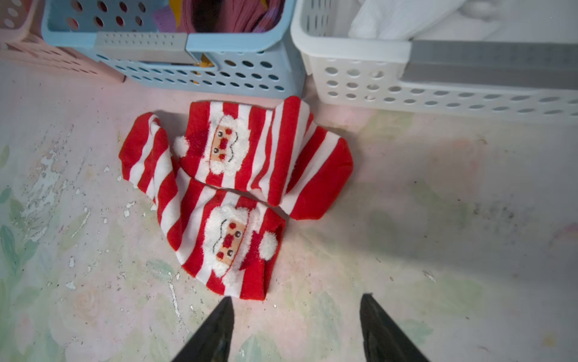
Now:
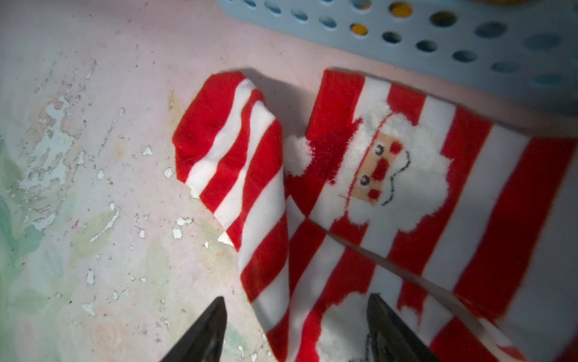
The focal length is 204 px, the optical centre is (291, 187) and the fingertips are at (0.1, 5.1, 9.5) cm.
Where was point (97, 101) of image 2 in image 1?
[74, 148]
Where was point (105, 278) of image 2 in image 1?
[82, 259]
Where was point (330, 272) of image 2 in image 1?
[207, 204]
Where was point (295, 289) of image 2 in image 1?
[189, 220]
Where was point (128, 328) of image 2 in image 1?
[98, 288]
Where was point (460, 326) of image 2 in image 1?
[271, 212]
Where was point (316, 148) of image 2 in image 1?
[190, 140]
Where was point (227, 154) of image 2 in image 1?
[149, 156]
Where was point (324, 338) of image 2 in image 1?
[206, 239]
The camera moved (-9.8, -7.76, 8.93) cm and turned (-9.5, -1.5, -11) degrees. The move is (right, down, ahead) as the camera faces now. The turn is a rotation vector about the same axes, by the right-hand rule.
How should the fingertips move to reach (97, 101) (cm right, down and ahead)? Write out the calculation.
Same point in image 1: (74, 148)
Lens distortion: small, but non-square pixels can throw off triangulation
Depth by eye ≈ 16.3 cm
Right of the camera ≈ -15.6 cm
Down from the camera ≈ -6.4 cm
Offset = (right, down, depth) - fingertips = (-15.6, -6.4, 16.3) - (0.1, 5.1, 9.5) = (-15.7, -11.5, 6.8) cm
Between the fingers? no
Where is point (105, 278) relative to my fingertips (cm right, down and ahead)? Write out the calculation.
Same point in image 1: (82, 259)
Lens distortion: small
Without the rotation = (82, 259) rotated by (9.5, 1.5, 11) degrees = (92, 184)
Parallax in y = 184 - 278 = -94 px
Pixels from centre = 184 - 187 = -3 px
Depth = (focal length × move down - pixels from centre × move ahead) / parallax = (204 × (-7.76) - (-3) × 8.93) / (-94) = (-1583.04 - (-26.79)) / (-94) = -1556.25 / (-94) = 16.6 cm
Right of the camera ≈ -15.3 cm
Down from the camera ≈ 6.9 cm
Offset = (right, down, depth) - fingertips = (-15.3, 6.9, 16.6) - (0.1, 5.1, 9.5) = (-15.4, 1.8, 7.1) cm
Between the fingers? no
